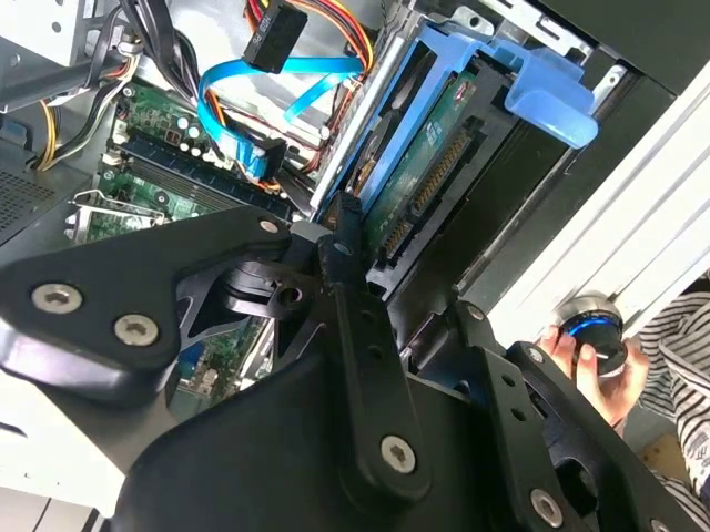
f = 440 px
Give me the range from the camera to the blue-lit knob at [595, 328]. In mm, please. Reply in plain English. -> Somewhere near 418 mm.
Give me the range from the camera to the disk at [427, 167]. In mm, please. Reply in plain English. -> Somewhere near 125 mm.
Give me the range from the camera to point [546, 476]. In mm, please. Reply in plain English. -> Somewhere near 73 mm.
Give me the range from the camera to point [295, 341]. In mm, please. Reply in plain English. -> Somewhere near 104 mm.
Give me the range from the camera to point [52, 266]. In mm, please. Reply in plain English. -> Somewhere near 69 mm.
